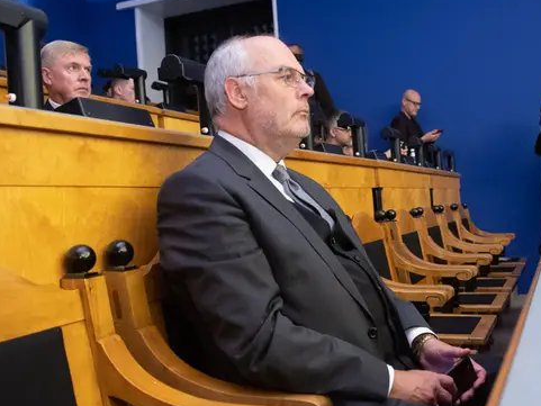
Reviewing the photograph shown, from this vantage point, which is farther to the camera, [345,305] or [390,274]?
[390,274]

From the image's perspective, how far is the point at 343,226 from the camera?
1426 millimetres

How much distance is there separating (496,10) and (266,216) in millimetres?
5182

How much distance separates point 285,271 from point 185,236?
7.5 inches

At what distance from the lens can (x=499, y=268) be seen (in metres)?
3.94

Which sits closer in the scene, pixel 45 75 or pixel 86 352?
pixel 86 352

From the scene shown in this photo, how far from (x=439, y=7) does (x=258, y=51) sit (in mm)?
4838

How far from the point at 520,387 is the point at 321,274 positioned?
61 cm

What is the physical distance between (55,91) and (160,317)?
80.0 inches

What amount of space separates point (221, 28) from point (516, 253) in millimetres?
4043

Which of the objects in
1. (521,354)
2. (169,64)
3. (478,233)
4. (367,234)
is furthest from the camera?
(478,233)

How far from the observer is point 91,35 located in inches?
285

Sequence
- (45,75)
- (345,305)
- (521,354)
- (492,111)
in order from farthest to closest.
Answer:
(492,111) → (45,75) → (345,305) → (521,354)

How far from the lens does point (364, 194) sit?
8.37ft

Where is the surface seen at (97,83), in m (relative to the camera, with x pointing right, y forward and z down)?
(-1.88, 7.19, -1.31)

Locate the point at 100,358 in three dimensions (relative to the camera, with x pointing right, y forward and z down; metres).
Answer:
(-0.24, 0.93, 0.22)

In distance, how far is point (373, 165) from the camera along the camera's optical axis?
2679 millimetres

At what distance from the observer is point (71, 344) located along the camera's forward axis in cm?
91

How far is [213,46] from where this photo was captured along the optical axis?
7223 mm

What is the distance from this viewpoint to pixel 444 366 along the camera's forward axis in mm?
1329

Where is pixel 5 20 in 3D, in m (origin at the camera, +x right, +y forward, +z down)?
(-0.43, 1.08, -0.30)

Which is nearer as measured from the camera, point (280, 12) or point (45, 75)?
point (45, 75)

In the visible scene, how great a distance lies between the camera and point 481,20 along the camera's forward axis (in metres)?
5.63
